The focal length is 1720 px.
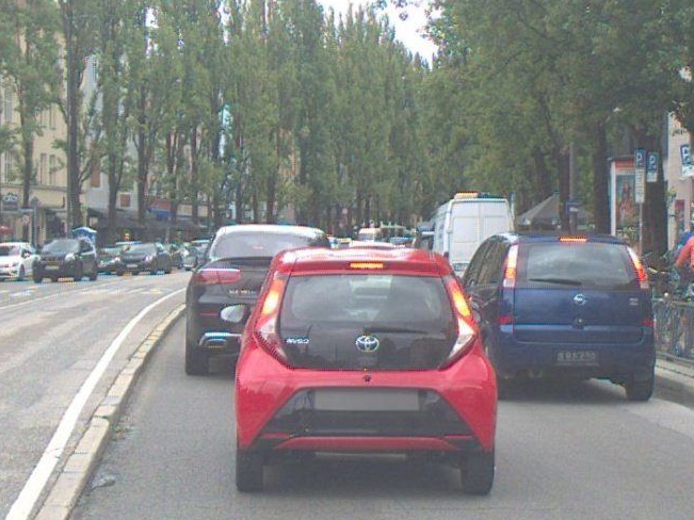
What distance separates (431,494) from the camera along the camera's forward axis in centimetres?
1061

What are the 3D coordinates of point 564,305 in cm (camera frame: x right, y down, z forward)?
(204, 40, 1628)

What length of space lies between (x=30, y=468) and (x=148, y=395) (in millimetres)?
5273

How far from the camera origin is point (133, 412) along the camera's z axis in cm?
1521

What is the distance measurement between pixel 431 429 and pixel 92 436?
3486 mm

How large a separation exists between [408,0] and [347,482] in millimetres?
29705

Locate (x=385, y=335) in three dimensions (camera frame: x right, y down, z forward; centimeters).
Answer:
(23, 43, 1032)

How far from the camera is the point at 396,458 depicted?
10570 millimetres

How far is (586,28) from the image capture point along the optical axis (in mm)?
37183

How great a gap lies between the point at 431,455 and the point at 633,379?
262 inches

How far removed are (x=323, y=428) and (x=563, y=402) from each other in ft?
22.8

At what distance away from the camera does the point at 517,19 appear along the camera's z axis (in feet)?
147

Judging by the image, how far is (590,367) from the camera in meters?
16.3

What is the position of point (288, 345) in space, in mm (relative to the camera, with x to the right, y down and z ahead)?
(-358, 496, 10454)

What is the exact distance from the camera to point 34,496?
10059mm

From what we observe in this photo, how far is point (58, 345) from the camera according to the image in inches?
881

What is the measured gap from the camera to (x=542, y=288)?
1651 cm
